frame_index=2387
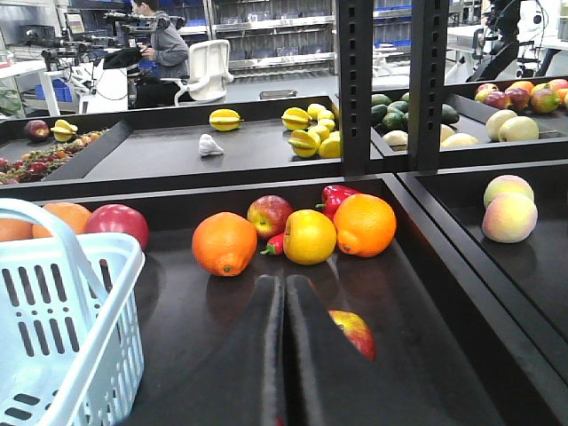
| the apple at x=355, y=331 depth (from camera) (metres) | 0.425 |
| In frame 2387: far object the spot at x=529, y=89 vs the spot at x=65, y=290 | spot at x=529, y=89 |
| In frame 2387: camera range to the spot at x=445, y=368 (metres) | 0.467 |
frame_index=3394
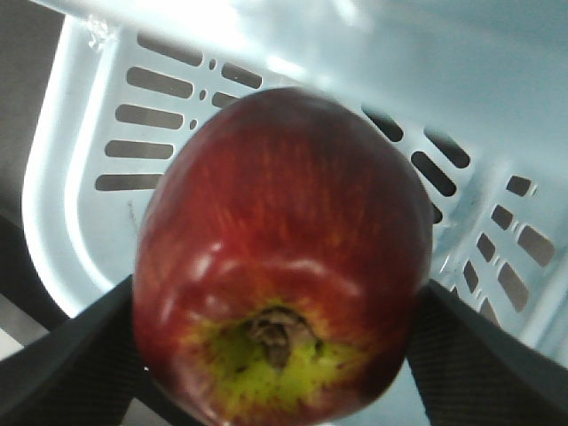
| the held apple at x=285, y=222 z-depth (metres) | 0.086 |
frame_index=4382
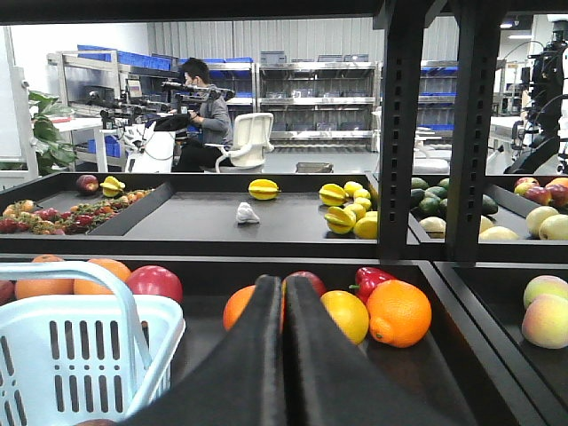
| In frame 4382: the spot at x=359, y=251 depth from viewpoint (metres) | 0.929 |
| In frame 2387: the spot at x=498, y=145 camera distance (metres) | 0.944 |
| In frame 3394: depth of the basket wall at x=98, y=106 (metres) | 0.181 |
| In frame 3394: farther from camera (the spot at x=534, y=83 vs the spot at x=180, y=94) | spot at x=180, y=94 |
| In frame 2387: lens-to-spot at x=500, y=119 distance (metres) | 1.178 |
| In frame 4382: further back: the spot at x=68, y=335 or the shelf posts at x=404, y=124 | shelf posts at x=404, y=124 |
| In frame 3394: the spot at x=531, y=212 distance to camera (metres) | 0.199 |
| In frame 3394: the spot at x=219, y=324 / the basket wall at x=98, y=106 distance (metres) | 0.128 |
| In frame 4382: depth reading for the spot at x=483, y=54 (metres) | 0.747 |
